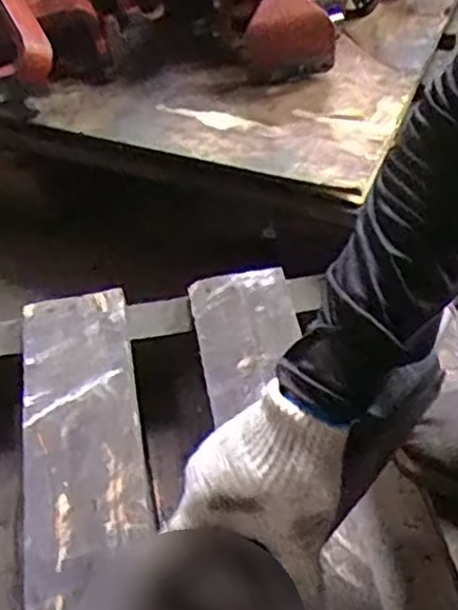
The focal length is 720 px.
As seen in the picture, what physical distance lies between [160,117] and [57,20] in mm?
155

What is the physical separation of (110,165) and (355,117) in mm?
286

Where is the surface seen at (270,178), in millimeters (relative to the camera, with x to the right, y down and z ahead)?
(45, -130, 765)

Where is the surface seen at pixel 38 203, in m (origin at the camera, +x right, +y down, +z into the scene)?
(-0.236, -0.124, 0.946)

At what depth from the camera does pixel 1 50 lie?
86.9 centimetres

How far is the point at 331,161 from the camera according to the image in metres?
0.771

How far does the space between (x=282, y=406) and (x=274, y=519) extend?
64mm

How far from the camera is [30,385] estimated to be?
0.675 meters

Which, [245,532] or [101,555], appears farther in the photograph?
[101,555]

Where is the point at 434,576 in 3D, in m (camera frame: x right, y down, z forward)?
(0.187, 0.248, 0.621)

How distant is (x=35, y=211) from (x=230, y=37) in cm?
32.6

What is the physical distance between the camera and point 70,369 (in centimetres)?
67.8

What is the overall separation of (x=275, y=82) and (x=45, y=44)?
25.3cm

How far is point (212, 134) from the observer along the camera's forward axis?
2.692 feet

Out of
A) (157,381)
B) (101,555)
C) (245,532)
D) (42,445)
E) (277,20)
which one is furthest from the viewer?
(277,20)

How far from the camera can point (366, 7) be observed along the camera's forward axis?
37.01 inches

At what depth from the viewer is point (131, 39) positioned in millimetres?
890

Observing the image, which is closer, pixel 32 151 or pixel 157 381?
pixel 157 381

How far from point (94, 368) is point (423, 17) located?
62.6 centimetres

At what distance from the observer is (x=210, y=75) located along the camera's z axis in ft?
2.920

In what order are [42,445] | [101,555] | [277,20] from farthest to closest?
1. [277,20]
2. [42,445]
3. [101,555]

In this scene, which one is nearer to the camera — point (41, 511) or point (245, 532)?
point (245, 532)

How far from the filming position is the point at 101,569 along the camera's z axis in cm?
54.0
